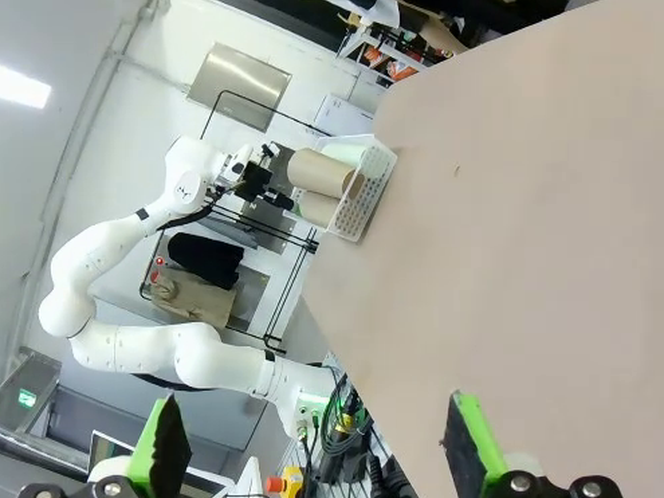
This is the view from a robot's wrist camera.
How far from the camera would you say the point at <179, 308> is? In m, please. 3.984
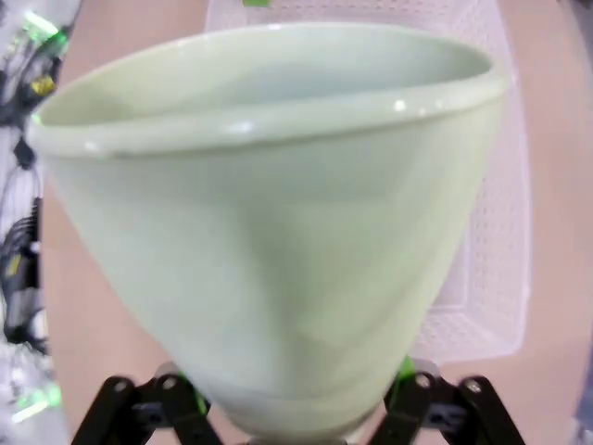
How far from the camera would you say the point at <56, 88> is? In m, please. 0.285
